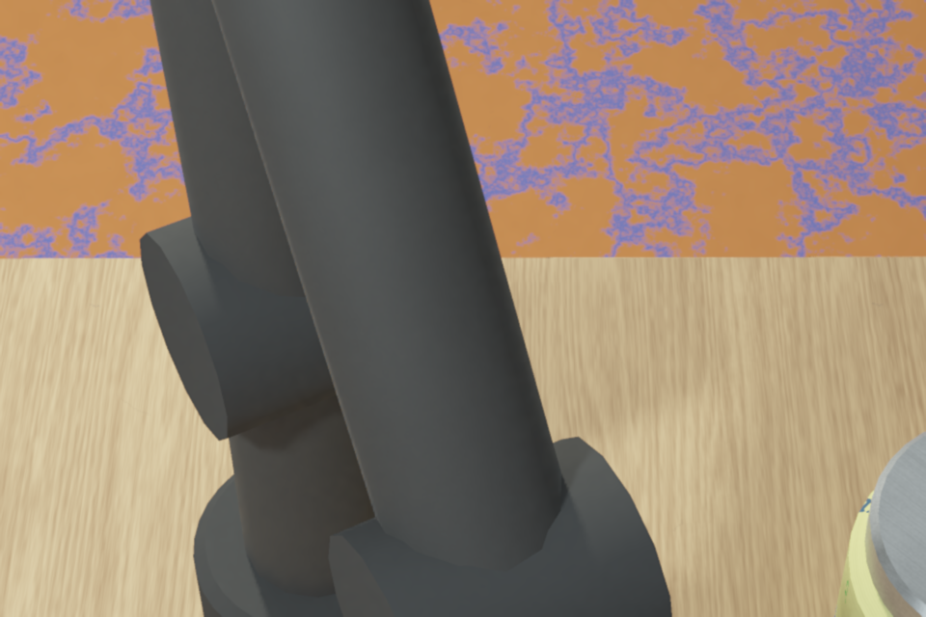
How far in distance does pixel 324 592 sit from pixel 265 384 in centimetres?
11.0

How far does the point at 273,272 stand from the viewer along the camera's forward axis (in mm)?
541

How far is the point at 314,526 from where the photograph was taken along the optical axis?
616 mm

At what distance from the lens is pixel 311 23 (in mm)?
448

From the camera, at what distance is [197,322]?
54.2 cm

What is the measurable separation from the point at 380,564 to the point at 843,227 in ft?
5.056

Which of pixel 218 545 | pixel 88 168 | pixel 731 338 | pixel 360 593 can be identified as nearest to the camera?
pixel 360 593

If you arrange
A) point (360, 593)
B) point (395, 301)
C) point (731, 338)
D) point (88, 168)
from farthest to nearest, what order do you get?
point (88, 168)
point (731, 338)
point (360, 593)
point (395, 301)

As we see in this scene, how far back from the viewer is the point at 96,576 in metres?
0.690

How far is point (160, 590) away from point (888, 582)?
0.765 feet

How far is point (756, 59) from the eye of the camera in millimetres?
2135

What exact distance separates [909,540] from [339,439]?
15.1cm

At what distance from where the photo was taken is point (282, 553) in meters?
0.628

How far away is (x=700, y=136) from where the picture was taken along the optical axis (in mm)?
2067

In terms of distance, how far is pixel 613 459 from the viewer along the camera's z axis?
71.7cm

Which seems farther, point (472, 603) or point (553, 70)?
point (553, 70)

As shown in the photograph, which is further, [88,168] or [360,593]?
[88,168]

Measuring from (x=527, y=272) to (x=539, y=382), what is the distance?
0.161ft

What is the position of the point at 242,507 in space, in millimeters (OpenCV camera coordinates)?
(-62, 56, 631)

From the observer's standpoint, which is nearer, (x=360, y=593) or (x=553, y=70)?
(x=360, y=593)

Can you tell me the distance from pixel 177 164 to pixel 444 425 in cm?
159.9

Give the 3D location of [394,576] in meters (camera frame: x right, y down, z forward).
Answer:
(-0.015, 0.059, 0.494)

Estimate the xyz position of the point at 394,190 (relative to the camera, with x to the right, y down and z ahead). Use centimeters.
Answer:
(-1.4, -2.4, 46.2)
